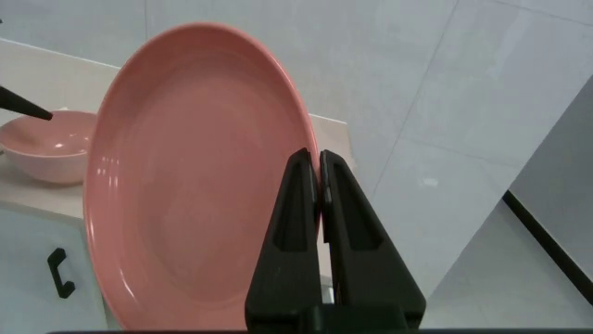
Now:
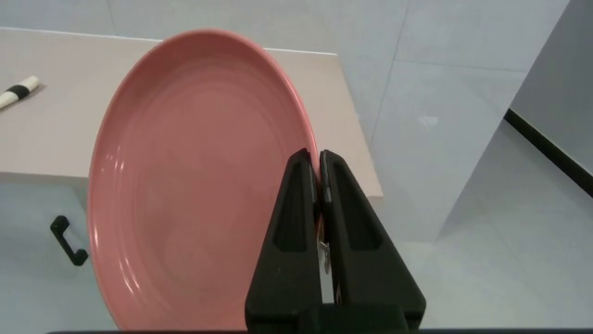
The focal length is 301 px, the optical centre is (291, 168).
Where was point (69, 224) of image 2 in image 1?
[65, 256]
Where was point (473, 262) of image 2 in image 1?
out of view
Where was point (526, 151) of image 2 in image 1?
[521, 237]
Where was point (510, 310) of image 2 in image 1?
out of view
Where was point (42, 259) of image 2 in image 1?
[28, 284]
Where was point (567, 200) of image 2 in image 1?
[558, 296]
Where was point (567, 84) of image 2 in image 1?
[565, 179]
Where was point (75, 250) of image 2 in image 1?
[64, 282]
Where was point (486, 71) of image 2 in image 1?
[487, 162]
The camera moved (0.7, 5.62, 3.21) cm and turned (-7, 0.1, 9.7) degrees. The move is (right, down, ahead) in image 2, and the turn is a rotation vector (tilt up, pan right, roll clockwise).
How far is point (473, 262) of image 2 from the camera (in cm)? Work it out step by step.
Same point in image 1: out of view, so can't triangulate
Depth by eye ~ 118.3 cm
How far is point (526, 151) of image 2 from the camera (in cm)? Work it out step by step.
Same point in image 1: (521, 237)
Lens distortion: too large to triangulate
Depth by eye ~ 167.0 cm
